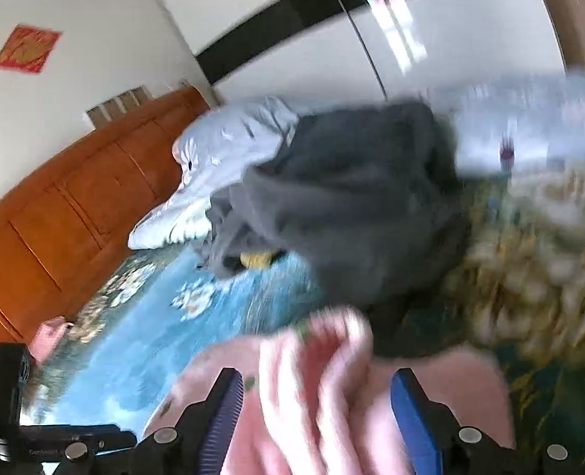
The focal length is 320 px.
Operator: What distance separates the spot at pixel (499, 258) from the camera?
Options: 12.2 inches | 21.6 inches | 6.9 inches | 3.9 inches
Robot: 12.2 inches
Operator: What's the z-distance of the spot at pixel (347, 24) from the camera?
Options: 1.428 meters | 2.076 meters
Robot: 1.428 meters
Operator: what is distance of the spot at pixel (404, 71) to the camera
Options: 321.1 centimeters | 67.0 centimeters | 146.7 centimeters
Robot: 146.7 centimeters
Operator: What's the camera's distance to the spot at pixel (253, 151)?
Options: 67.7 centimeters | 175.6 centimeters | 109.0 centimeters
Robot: 109.0 centimeters
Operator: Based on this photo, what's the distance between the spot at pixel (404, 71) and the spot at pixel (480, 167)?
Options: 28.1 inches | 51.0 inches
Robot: 51.0 inches
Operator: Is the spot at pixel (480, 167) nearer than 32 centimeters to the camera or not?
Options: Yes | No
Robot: No
